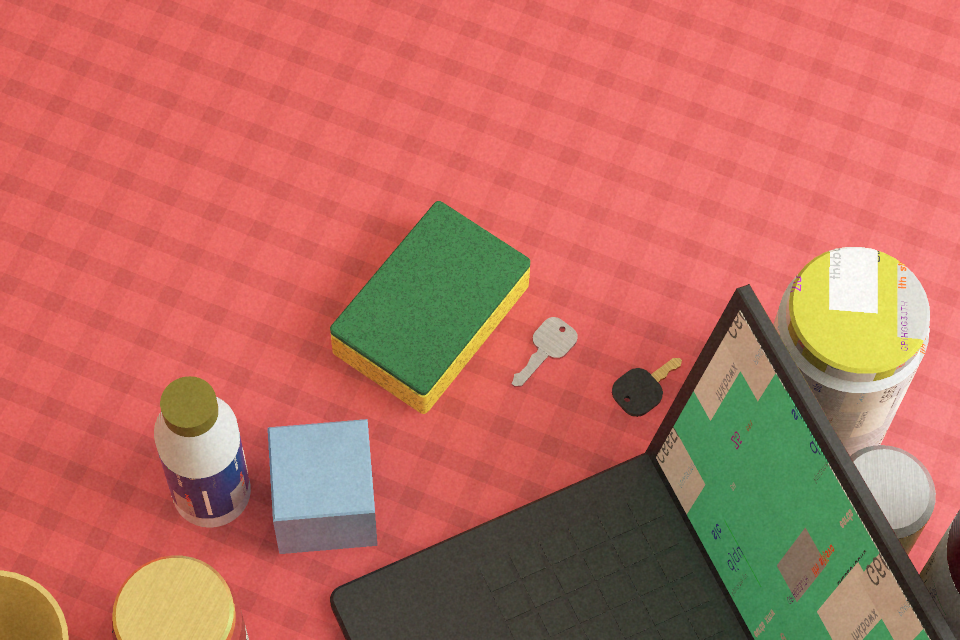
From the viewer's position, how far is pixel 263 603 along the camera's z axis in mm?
1233

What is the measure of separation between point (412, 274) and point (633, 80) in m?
0.215

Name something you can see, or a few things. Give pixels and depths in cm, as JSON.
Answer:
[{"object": "key", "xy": [547, 346], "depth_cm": 130.4}, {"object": "block", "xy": [322, 486], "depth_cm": 120.4}]

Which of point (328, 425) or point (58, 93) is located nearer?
point (328, 425)

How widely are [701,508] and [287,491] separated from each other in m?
0.234

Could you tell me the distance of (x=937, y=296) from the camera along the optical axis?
1326 millimetres

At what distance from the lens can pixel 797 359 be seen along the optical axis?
115.8 cm

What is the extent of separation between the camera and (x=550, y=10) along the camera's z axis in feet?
4.634

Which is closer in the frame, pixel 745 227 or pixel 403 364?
pixel 403 364

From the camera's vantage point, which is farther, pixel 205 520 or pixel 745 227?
pixel 745 227

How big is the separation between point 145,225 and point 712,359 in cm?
39.0

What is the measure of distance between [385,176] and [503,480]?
0.715 ft

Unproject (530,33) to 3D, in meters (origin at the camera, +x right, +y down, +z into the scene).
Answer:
(0.033, -0.187, 1.405)

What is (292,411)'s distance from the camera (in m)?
1.285

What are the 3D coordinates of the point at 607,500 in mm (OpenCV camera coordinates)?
(74, 105, 1251)

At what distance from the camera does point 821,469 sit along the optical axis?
1.079 meters

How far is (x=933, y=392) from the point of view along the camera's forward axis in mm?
1298

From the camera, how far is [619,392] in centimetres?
129.0
